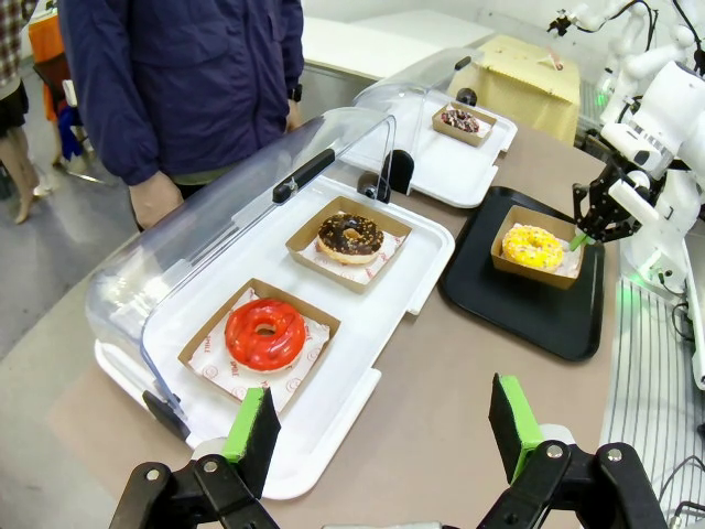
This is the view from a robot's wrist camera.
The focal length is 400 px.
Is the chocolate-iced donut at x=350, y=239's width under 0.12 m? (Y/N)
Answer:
Y
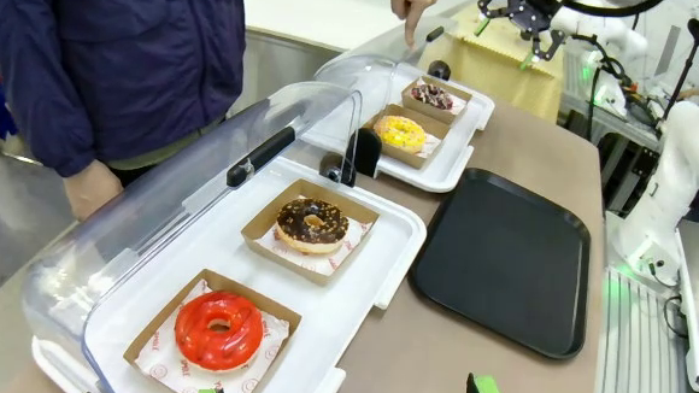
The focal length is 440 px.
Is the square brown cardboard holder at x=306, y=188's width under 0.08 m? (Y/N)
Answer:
N
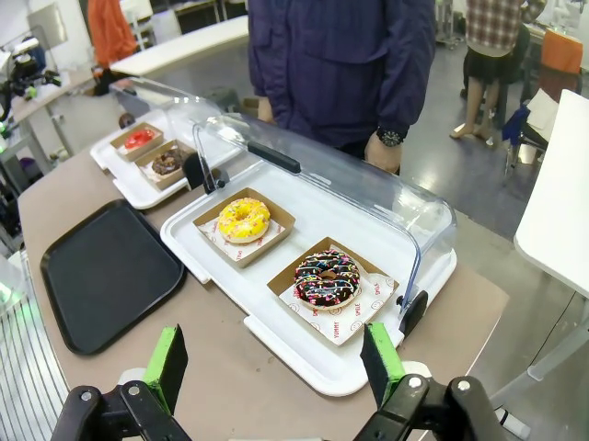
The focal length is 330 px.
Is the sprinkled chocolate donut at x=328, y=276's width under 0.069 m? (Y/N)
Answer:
N
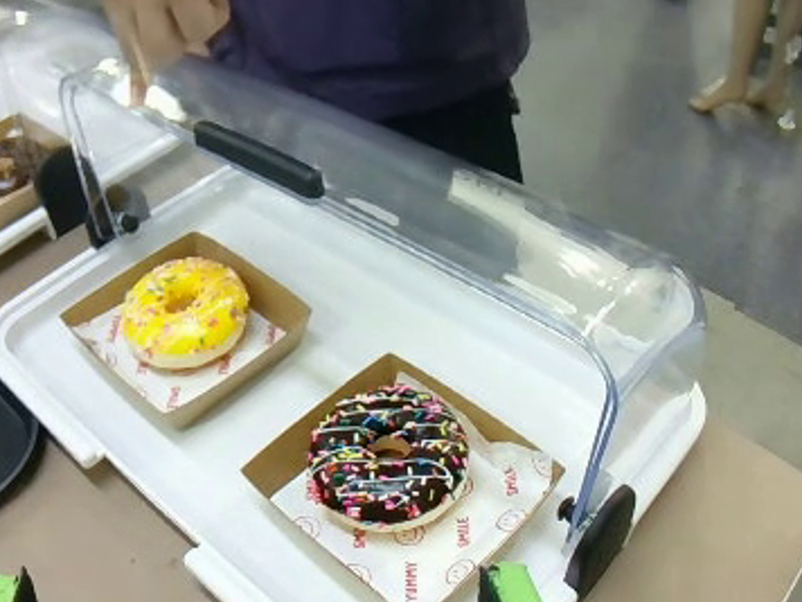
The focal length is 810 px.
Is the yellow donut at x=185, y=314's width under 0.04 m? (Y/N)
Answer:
N
